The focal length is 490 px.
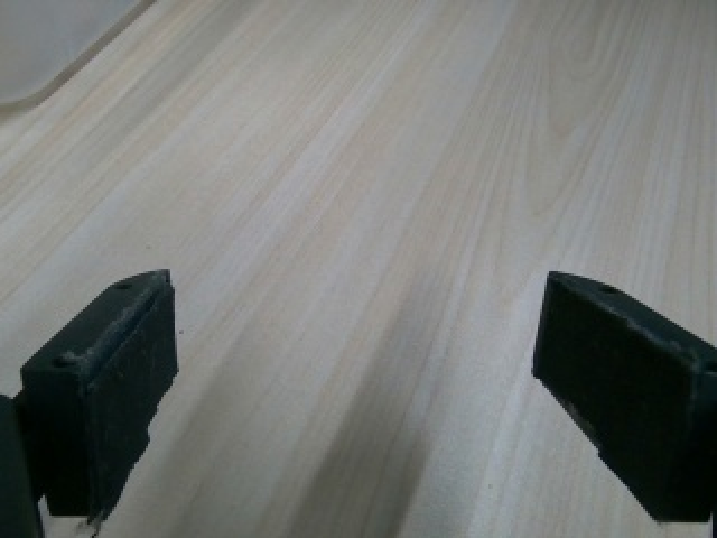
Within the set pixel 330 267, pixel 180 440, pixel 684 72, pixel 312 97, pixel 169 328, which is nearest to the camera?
pixel 169 328

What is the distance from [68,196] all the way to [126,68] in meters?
0.056

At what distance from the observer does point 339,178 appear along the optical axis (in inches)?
6.36

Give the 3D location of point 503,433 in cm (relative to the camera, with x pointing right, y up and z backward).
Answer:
(3.8, -4.4, -13.4)

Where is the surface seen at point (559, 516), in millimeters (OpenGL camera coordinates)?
(50, -63, -127)

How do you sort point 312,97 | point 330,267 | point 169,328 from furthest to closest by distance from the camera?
point 312,97, point 330,267, point 169,328

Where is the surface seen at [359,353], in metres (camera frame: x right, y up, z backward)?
(0.000, -0.023, -0.135)

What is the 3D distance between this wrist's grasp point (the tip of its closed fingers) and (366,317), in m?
0.028

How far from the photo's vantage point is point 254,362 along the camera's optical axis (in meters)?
0.126

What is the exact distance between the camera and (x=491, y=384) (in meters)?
0.140

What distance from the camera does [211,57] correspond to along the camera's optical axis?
17.4 cm

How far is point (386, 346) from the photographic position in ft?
0.452

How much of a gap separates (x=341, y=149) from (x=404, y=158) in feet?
0.073

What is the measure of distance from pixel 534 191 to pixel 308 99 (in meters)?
0.087

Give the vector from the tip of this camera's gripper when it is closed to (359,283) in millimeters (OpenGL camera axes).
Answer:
(1, 3, -31)

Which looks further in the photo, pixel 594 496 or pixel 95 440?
pixel 594 496

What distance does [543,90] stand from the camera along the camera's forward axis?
20.8 cm

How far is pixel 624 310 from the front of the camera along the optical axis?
0.080 m

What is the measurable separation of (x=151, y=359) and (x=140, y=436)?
0.012m

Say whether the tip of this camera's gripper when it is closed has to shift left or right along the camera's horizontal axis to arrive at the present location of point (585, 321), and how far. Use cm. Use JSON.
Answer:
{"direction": "right", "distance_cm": 3.9}

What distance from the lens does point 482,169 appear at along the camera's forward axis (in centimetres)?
17.8

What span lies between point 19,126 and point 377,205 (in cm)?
11.5

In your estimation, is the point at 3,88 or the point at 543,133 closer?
the point at 3,88

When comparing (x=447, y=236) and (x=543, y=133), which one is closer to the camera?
(x=447, y=236)

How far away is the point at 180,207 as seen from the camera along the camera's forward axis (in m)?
0.142

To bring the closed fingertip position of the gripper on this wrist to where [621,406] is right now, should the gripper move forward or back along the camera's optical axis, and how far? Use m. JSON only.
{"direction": "back", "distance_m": 0.036}

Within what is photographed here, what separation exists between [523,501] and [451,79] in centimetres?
15.2
